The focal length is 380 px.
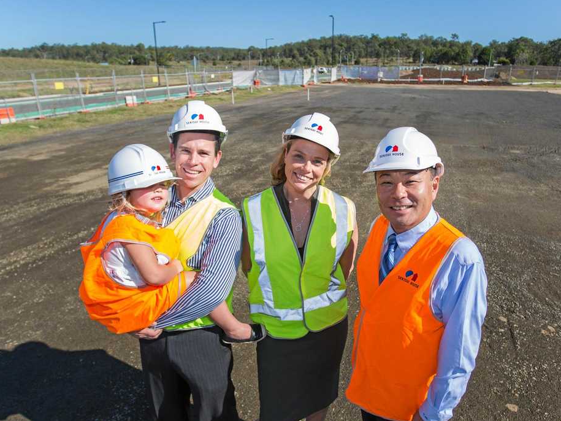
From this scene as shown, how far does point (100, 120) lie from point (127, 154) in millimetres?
18939

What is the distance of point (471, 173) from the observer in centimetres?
936

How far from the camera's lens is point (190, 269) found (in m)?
2.06

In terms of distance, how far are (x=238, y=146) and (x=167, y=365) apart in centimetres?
1079

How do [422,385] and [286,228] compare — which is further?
[286,228]

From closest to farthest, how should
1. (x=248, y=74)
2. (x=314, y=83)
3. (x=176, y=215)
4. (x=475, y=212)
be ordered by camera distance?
(x=176, y=215) < (x=475, y=212) < (x=248, y=74) < (x=314, y=83)

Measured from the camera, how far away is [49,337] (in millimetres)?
3983

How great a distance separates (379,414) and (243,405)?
1.49m

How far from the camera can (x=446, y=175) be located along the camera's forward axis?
9212 millimetres

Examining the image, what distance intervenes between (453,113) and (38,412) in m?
21.6

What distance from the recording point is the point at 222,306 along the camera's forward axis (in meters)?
2.07

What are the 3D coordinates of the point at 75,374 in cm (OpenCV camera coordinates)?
(-181, 145, 348)

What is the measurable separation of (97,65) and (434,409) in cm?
7967

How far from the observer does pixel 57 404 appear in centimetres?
315

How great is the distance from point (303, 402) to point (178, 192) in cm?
151

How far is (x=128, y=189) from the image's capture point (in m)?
1.98

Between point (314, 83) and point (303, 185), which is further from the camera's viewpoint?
point (314, 83)

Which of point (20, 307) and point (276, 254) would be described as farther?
point (20, 307)

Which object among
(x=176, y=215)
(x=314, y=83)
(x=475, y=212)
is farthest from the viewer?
(x=314, y=83)

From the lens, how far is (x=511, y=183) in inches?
342

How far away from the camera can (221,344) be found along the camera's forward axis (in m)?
2.22

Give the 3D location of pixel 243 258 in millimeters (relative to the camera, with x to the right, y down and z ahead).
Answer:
(-230, 298, 2393)

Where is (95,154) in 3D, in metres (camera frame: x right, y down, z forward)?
(-5.56, -1.70, 11.75)
